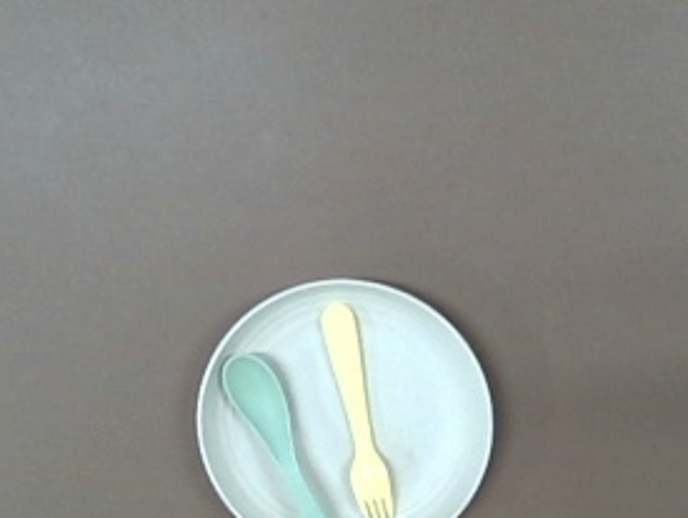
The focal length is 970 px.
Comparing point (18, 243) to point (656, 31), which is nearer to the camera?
point (656, 31)

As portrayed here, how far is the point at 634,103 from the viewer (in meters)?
0.631

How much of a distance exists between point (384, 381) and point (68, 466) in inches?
9.15

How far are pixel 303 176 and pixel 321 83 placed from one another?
0.061m

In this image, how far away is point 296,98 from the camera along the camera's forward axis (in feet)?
2.129

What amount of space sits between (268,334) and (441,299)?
0.393ft

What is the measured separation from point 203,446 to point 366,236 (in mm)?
181

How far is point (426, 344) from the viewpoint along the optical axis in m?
0.654

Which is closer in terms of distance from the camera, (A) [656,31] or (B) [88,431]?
(A) [656,31]

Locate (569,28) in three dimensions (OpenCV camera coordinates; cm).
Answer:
(14.6, -14.8, 63.0)

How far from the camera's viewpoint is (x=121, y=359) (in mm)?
677

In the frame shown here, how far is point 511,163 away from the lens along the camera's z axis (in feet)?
2.106

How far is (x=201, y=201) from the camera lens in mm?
661

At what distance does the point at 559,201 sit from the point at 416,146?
101 mm

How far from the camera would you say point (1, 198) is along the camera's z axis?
2.201 feet

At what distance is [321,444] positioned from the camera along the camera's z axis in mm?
669

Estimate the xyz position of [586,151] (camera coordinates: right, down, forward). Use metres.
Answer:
(0.160, -0.070, 0.637)

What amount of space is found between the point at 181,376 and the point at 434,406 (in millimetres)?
176

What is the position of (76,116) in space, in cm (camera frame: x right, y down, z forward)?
(-17.7, -9.3, 66.1)

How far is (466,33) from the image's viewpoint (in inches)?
25.02
